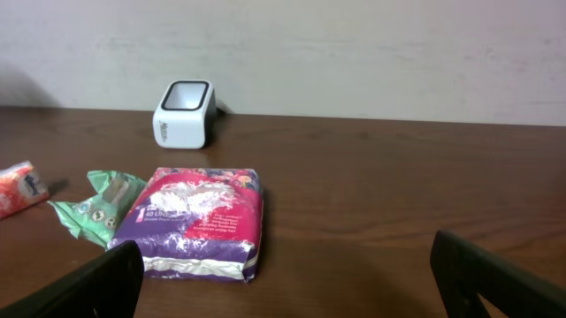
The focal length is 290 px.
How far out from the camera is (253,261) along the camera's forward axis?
25.5cm

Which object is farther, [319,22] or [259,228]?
[319,22]

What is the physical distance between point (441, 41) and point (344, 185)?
33.3cm

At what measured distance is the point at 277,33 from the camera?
1.747ft

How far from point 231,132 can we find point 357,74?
26.8 centimetres

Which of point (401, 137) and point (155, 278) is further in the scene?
point (401, 137)

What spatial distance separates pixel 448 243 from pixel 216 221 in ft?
0.689

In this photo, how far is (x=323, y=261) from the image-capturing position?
294 millimetres

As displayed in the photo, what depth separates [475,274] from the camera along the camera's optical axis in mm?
75

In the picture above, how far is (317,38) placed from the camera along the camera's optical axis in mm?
529

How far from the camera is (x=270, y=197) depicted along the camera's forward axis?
0.383m

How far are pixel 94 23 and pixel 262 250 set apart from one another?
0.565 m

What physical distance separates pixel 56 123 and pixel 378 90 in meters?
0.667

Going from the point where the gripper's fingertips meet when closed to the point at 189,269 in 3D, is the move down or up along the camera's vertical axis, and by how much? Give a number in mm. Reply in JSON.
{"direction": "down", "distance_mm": 66}

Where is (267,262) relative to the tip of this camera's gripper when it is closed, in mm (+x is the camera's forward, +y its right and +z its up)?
(198, -13, -73)

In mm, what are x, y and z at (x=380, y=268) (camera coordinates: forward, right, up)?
(285, 100, -111)

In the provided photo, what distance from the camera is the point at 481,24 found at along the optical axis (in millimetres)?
487

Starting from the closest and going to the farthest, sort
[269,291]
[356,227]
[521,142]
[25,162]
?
[269,291], [356,227], [25,162], [521,142]

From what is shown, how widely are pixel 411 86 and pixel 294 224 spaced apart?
38.8 centimetres

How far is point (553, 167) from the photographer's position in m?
0.440

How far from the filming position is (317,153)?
48.1cm

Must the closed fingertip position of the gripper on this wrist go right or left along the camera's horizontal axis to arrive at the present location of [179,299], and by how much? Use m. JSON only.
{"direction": "left", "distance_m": 0.092}

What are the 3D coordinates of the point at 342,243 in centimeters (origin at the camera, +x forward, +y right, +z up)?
(31.4, 6.8, -9.4)

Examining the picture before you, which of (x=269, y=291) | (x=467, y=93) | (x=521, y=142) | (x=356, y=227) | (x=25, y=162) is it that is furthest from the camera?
(x=467, y=93)

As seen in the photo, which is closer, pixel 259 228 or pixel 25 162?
pixel 259 228

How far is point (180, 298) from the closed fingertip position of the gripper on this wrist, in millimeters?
210

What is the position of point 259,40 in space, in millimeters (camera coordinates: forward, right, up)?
(542, -39, 223)
